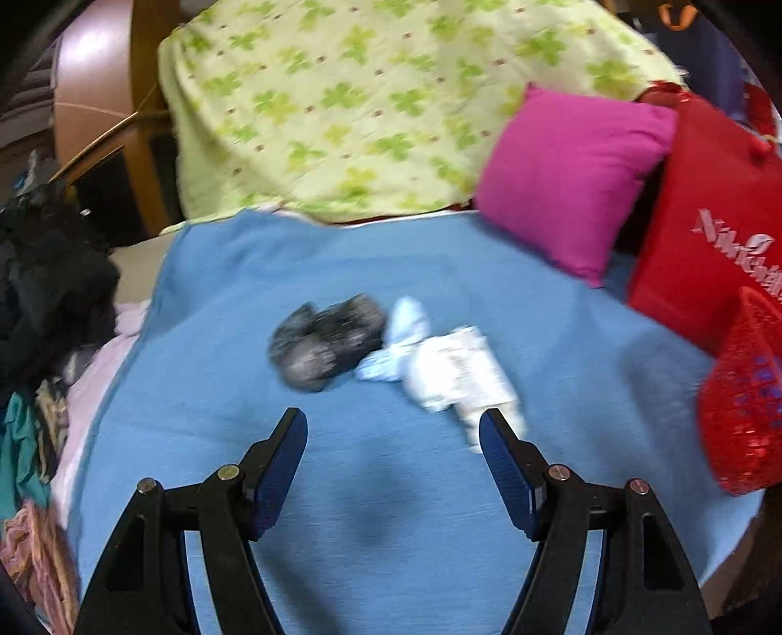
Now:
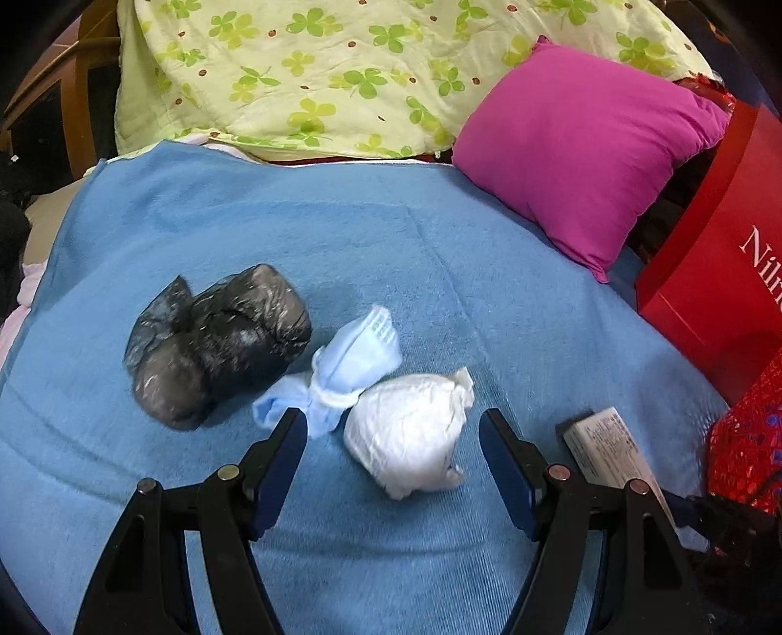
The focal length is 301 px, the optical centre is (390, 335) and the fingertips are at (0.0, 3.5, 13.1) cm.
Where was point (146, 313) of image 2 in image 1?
[283, 325]
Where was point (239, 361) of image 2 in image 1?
[355, 345]
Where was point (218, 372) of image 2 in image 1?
[340, 353]
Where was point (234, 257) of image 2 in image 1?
[325, 296]
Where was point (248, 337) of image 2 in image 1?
[359, 332]
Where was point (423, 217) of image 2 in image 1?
[453, 259]
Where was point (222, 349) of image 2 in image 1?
[344, 340]
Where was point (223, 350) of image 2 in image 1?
[344, 340]
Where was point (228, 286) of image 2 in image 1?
[339, 308]
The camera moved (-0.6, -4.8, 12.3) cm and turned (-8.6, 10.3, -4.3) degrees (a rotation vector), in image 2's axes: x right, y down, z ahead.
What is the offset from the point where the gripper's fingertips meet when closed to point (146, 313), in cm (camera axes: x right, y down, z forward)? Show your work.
Match in image 1: (283, 325)
Lens distortion: too large to triangulate
Estimated depth ~ 14.5 cm
Right of the camera ~ -15.6 cm
Down from the camera ~ -1.4 cm
Offset = (right, down, depth) - fingertips = (-15.6, -1.4, 14.5) - (0.0, 3.5, 13.1) = (-15.6, -4.9, 1.4) cm
Would closing now pinch that exact spot? no
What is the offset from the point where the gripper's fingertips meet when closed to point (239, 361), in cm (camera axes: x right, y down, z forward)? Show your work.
Match in image 1: (355, 345)
Lens distortion: small
With the camera's turn undone = (355, 345) rotated by (8.6, -10.3, 4.3) degrees = (299, 294)
Parallax in y = 294 - 361 = -67 px
Pixels from centre = 294 - 335 = -41 px
Depth = (focal length * move down - pixels from centre * move ahead) / parallax = (301 * (-4.8) - (-41) * 12.3) / (-67) = (-1444.8 - (-504.3)) / (-67) = -940.5 / (-67) = 14.0 cm
Right of the camera ~ -7.7 cm
Down from the camera ~ 1.3 cm
Offset = (right, down, depth) - fingertips = (-7.7, 1.3, 14.0) - (0.0, 3.5, 13.1) = (-7.7, -2.2, 0.9) cm
Would closing now pinch that exact spot? no
